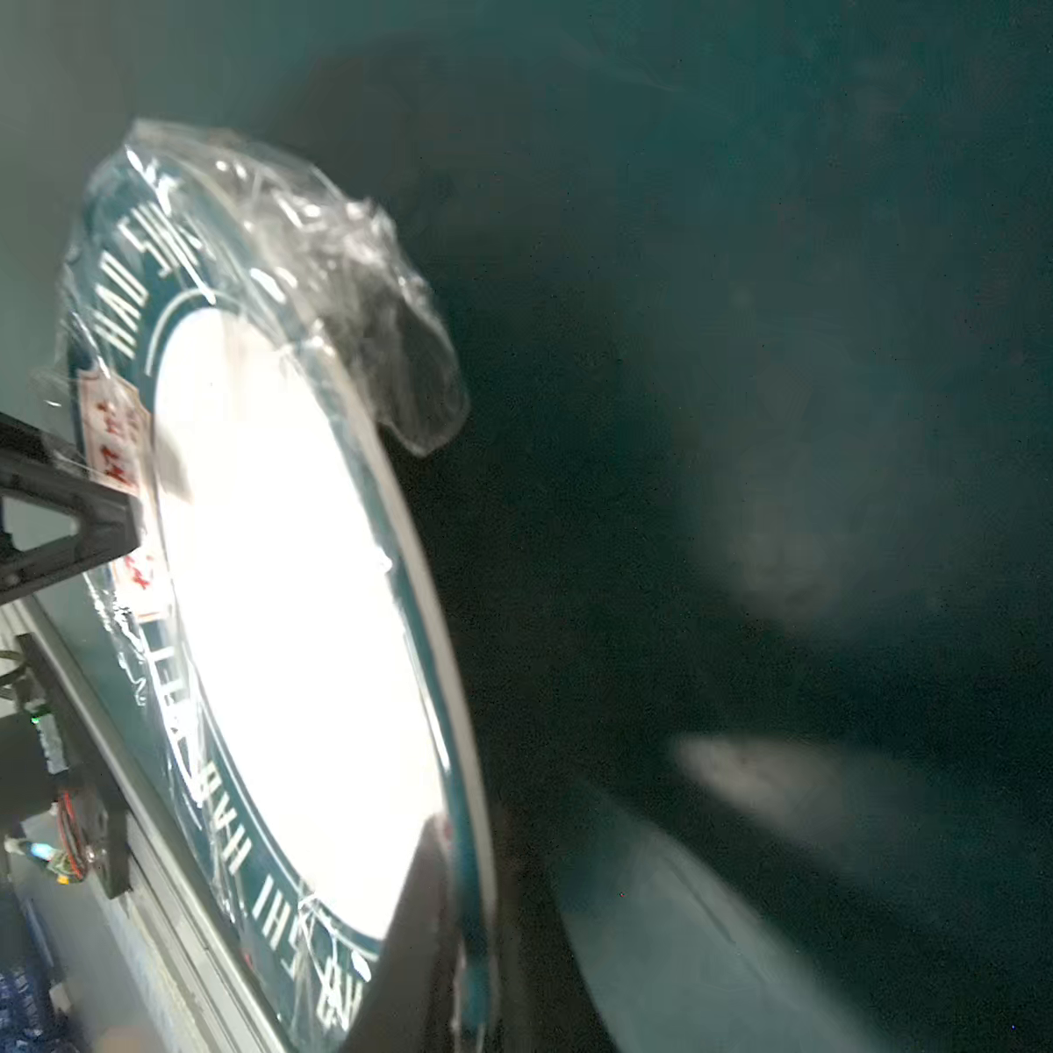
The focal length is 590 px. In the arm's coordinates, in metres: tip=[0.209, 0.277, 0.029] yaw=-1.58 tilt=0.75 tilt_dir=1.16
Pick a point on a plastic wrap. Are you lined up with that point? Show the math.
Plastic wrap: at (304, 714)
Going straight down, the gripper lands at: (566, 783)
Gap right in the picture ≈ -0.073 m
Gap up in the picture ≈ -0.009 m (as if seen from straight overhead; perspective puts the point's pixel above the landing spot)
Picture right, in the arm's axes = (cos(yaw), sin(yaw)) = (cos(-1.58), sin(-1.58)) = (-0.009, -1.000)
Picture up, in the arm's axes = (-sin(yaw), cos(yaw)) = (1.000, -0.009)
Move = gap right × picture right + gap up × picture up = -0.073 × (-0.009, -1.000) + (-0.009) × (1.000, -0.009) = (-0.008, 0.073) m
New position = tip + move = (0.209, 0.277) + (-0.008, 0.073) = (0.201, 0.350) m
Distance to move = √((-0.008)² + 0.073²) = 0.073 m
Lined up (within 0.02 m)? 0.073 ≥ 0.02, so no
